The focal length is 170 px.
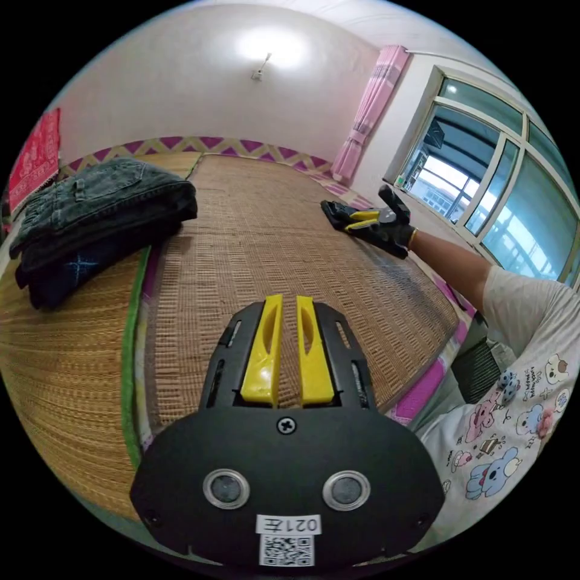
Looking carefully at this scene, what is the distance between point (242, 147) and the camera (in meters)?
1.44

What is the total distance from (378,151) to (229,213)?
208.6 cm

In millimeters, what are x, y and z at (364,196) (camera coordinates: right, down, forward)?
(863, -1218, 1791)

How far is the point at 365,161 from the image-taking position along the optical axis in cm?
162.5

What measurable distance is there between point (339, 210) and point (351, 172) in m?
1.75

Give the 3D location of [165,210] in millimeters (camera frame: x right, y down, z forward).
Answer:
(-272, -177, 270)

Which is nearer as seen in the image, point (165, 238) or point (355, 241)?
point (165, 238)

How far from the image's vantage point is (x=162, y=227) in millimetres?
301

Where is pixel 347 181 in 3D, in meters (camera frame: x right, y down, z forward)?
(0.717, -1.534, 1.942)

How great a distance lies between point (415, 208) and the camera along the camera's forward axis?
1.32 m

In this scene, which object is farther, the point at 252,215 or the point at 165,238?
the point at 252,215

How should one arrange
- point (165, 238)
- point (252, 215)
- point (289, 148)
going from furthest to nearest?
point (289, 148) > point (252, 215) > point (165, 238)

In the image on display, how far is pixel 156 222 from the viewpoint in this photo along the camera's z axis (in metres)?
0.27

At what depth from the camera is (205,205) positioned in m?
0.50

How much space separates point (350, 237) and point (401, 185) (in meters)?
1.55

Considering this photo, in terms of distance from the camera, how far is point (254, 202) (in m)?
0.63

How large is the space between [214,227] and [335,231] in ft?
1.50

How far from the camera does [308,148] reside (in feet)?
5.63

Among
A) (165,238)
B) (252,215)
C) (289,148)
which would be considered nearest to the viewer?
(165,238)

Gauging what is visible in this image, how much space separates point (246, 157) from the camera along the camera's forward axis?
5.093ft

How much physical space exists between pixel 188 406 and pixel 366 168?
2486 millimetres

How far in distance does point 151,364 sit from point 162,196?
1.019 feet
